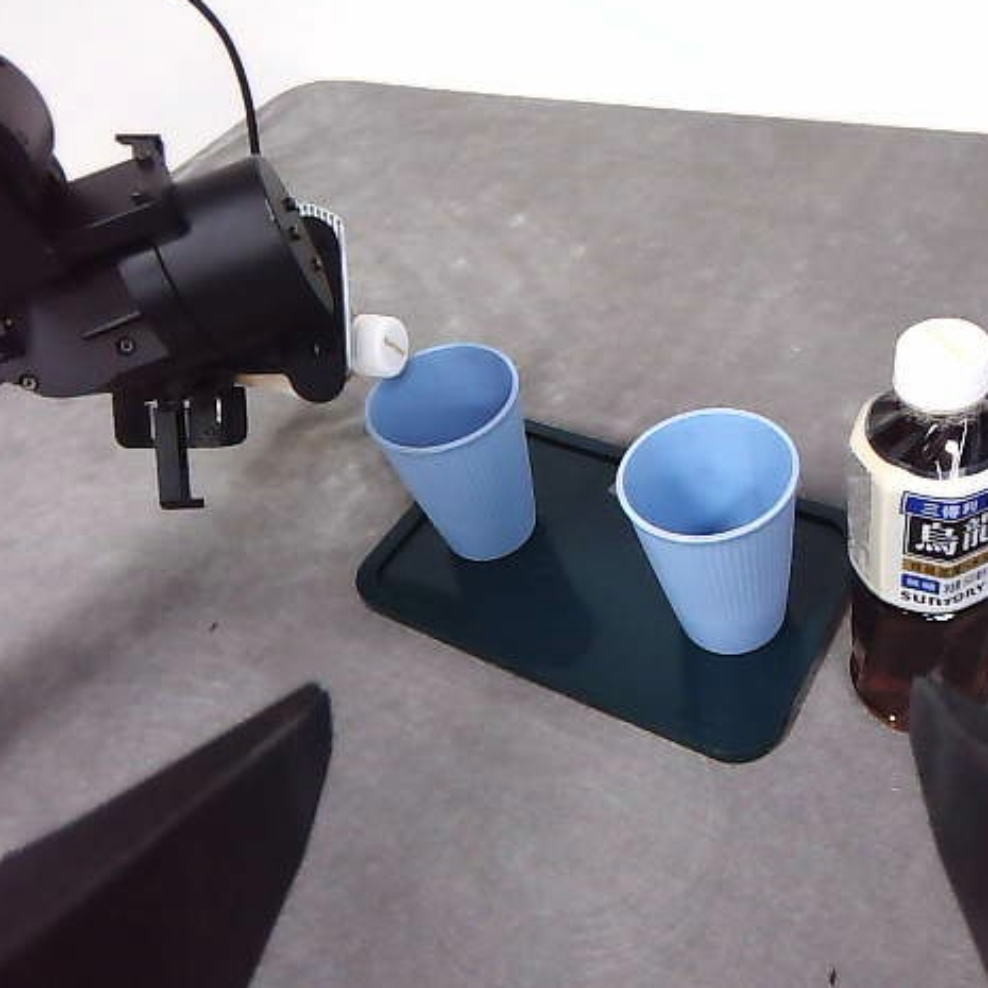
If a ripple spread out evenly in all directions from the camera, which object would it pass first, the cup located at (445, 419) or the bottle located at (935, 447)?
the bottle
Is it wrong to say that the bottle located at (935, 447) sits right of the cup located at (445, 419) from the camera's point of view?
no
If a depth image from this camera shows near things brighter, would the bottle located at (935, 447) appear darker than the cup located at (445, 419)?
no
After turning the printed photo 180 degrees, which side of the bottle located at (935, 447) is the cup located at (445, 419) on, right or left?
right
